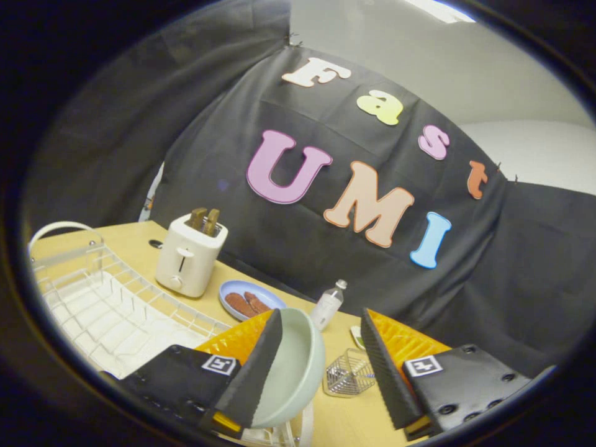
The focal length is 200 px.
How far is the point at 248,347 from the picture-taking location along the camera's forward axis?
0.09 metres

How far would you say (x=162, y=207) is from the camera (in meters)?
0.79

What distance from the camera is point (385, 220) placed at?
0.83 meters

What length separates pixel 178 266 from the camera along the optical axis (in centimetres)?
39.1

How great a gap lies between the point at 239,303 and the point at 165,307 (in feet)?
0.67

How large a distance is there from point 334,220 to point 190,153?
738 mm

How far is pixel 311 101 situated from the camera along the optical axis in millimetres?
817

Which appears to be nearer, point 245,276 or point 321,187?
point 245,276

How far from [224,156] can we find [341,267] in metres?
0.74

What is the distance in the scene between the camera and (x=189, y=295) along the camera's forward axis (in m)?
0.41

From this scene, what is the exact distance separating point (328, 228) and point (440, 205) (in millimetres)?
616

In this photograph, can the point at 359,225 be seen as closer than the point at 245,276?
No

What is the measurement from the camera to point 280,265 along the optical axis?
2.686 feet

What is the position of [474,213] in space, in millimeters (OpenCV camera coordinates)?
(1020, -85, 863)

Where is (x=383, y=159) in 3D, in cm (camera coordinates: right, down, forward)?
(38.3, -34.1, 83.1)

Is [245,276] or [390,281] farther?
[390,281]

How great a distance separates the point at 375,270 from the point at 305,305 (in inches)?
14.14

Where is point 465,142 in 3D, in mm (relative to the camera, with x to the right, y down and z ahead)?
(1069, -646, 892)

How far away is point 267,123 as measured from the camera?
0.81 m

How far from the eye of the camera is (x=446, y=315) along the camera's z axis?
31.28 inches

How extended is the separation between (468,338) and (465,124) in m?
3.25
